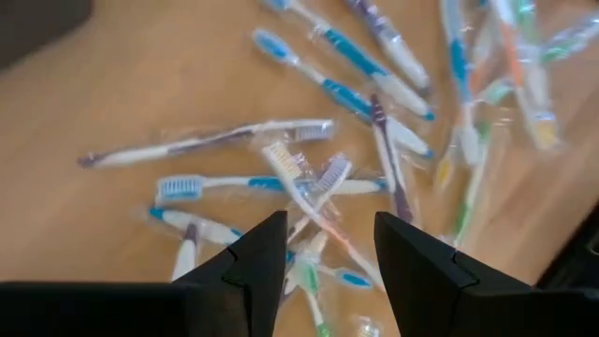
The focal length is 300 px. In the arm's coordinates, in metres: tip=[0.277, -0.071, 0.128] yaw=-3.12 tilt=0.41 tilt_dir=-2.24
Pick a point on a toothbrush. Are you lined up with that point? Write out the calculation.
Toothbrush: pixel (306, 129)
Spot straight below the gripper: (270, 190)
Error right in the picture ≈ 0.028 m
Error up in the picture ≈ 0.047 m
Picture right, in the arm's axes = (cos(yaw), sin(yaw)) = (cos(-3.12), sin(-3.12)) = (-1.000, -0.022)
Picture up, in the arm's axes = (-sin(yaw), cos(yaw)) = (0.022, -1.000)
Move = error right · picture right + error up · picture up = 0.028 · (-1.000, -0.022) + 0.047 · (0.022, -1.000) = (-0.027, -0.048) m
Goal = tip + move = (0.277, -0.071) + (-0.027, -0.048) = (0.250, -0.119) m
Distance to move = √((-0.027)² + (-0.048)²) = 0.055 m
Lined up (within 0.02 m)? 0.055 ≥ 0.02, so no
